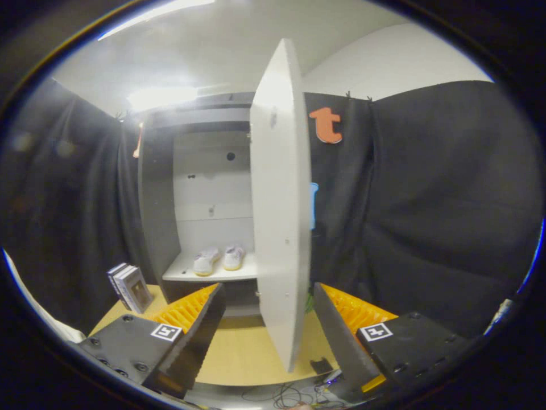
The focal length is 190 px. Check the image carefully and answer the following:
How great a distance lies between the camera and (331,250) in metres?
1.116

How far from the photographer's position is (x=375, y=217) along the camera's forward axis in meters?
1.035

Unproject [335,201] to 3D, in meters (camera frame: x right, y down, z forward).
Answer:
(0.373, -0.024, 1.076)

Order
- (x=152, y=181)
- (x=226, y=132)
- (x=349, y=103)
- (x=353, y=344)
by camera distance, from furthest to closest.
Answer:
(x=349, y=103) → (x=226, y=132) → (x=152, y=181) → (x=353, y=344)

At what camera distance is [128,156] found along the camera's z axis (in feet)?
2.841

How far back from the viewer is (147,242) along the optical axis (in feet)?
1.529

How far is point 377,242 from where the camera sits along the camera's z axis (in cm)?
100.9

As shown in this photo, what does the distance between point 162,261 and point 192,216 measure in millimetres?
297

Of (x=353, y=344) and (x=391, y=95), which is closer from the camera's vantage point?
(x=353, y=344)

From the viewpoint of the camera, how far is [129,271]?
616 millimetres

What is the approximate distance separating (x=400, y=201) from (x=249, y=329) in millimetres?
1053

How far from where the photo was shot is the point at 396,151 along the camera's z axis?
87.1 centimetres

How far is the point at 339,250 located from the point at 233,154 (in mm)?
916

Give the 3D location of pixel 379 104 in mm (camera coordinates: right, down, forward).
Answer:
(697, -779, 919)

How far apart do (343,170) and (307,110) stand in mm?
474

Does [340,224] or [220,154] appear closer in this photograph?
[220,154]

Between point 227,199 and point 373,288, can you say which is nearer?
point 227,199

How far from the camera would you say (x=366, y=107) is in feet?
3.204

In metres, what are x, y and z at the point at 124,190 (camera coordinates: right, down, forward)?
(-0.890, -0.112, 0.852)

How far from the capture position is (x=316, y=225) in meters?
1.090

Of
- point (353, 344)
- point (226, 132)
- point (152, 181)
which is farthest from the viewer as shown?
point (226, 132)

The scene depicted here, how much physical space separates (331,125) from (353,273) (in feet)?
3.755

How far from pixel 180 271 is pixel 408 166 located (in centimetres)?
120.7
